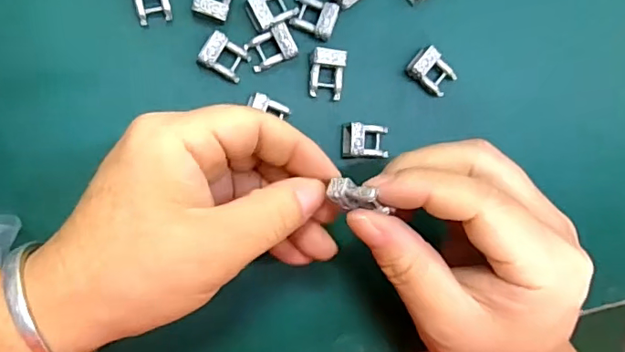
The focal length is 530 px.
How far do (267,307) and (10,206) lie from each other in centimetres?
12.6

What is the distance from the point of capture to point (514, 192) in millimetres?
203

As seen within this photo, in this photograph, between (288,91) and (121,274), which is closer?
(121,274)

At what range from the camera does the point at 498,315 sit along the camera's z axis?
0.200 m

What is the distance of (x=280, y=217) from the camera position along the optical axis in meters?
0.192

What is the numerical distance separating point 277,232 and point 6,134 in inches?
5.31

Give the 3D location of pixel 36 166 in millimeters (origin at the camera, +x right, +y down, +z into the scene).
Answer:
(-124, -4, 228)

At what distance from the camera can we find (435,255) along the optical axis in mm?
207

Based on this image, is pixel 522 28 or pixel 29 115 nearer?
pixel 29 115

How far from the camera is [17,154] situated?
0.226 m

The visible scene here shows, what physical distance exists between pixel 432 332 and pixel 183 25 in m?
0.175

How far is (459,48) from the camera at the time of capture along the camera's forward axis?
27.7cm

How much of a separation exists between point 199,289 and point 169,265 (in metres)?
0.014

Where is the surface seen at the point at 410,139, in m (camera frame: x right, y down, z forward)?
(0.049, -0.019, 0.271)

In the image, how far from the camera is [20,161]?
0.226 m

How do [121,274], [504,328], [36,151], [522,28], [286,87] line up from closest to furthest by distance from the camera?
[121,274], [504,328], [36,151], [286,87], [522,28]

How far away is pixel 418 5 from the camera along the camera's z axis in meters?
0.272

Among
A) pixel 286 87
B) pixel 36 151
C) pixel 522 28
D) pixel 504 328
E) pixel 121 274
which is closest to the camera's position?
pixel 121 274

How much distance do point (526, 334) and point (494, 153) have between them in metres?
0.067

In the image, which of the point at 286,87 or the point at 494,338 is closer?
the point at 494,338

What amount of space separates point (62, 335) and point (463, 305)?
0.143m

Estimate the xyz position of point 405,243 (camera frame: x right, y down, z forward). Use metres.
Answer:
(0.034, 0.025, 0.201)

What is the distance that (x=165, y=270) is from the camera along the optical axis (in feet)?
0.566
